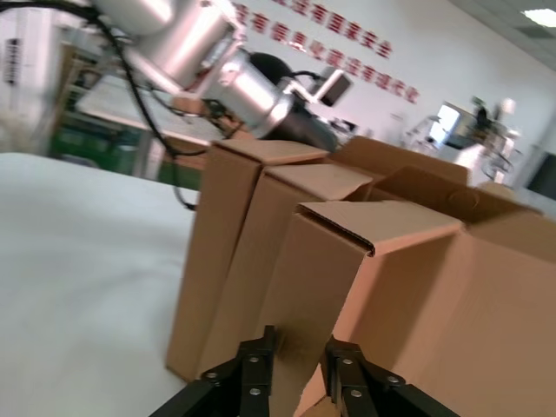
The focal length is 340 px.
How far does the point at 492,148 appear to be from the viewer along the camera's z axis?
3092 mm

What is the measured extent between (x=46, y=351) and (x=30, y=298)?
0.08m

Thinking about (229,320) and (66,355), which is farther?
(66,355)

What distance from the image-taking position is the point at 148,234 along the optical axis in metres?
0.56

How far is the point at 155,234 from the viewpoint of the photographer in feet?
1.85

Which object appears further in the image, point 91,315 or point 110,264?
point 110,264

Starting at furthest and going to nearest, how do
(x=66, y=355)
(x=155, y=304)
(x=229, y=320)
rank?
(x=155, y=304)
(x=66, y=355)
(x=229, y=320)

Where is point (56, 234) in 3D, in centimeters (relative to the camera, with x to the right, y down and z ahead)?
(-31.0, 3.4, 46.8)

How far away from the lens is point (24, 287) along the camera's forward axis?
368 millimetres

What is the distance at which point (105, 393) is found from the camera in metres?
0.30

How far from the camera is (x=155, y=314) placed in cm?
40.1

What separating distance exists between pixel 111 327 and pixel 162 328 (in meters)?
0.05

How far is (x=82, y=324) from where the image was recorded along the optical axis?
1.155 ft

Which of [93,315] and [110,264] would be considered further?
[110,264]

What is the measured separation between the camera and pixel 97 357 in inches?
12.75

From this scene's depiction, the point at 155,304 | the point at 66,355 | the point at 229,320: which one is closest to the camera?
the point at 229,320

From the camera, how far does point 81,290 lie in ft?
1.29

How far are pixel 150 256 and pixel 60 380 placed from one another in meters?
0.23

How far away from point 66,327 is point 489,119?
3.68m

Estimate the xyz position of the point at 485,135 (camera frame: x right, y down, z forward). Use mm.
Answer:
(1901, -692, 3123)

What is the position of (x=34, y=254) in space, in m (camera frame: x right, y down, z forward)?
(-0.304, 0.055, 0.417)

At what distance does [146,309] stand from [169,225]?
23.1cm

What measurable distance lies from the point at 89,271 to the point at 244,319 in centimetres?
28.0
